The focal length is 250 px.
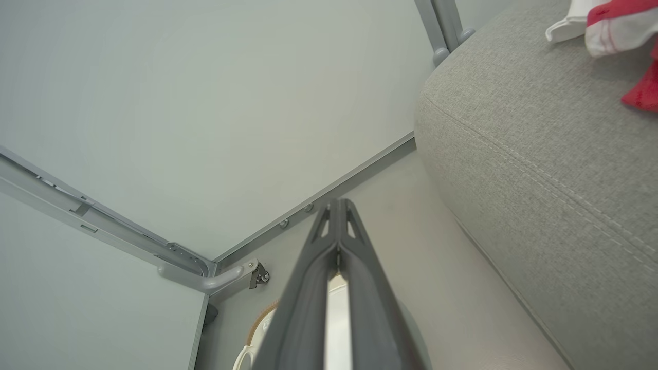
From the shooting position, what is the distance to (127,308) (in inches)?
22.92

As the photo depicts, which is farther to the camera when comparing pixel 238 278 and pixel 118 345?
pixel 238 278

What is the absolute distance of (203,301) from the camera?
76.2 centimetres

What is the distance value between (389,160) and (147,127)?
2.141ft

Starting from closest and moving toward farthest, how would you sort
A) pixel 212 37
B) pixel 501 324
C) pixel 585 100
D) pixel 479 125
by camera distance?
pixel 585 100
pixel 479 125
pixel 501 324
pixel 212 37

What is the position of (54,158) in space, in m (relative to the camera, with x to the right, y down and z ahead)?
(-0.663, -0.067, 0.578)

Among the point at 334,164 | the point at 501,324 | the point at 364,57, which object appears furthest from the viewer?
the point at 334,164

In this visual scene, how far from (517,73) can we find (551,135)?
81mm

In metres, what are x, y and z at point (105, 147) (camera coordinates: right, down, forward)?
(-0.539, -0.093, 0.592)

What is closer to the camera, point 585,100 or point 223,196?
point 585,100

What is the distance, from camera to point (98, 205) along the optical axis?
2.226ft

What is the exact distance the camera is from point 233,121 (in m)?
0.60

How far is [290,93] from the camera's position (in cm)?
58.7

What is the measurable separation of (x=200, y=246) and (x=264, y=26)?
69.7 cm

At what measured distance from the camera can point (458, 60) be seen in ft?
1.03

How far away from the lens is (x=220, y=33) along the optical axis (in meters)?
0.49

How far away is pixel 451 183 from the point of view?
31.3 centimetres

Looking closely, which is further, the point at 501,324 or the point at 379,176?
the point at 379,176

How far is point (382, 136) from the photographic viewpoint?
0.69 m

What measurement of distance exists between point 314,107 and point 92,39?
1.491 ft

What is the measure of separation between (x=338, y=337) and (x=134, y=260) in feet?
1.87

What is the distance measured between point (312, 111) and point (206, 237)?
541 mm

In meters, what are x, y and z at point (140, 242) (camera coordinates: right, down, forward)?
(-0.553, 0.167, 0.726)
